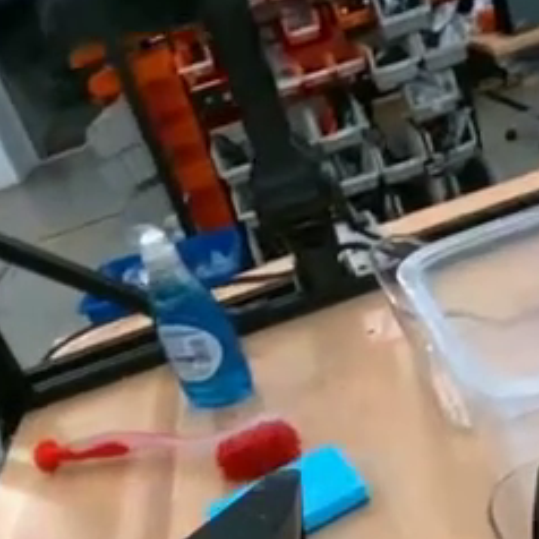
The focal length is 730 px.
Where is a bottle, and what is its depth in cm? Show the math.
Location: (189, 313)
Opposite edges: (142, 228), (231, 404)
Size in the image = √((231 − 142)² + (404 − 228)²) = 197 px
Real size ≈ 17.4 cm
Depth = focal length × real size ÷ size in the image = 730 × 17.4 ÷ 197 = 64.5 cm
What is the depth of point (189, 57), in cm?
223.4
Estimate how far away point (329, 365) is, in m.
0.682
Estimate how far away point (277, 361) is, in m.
0.722
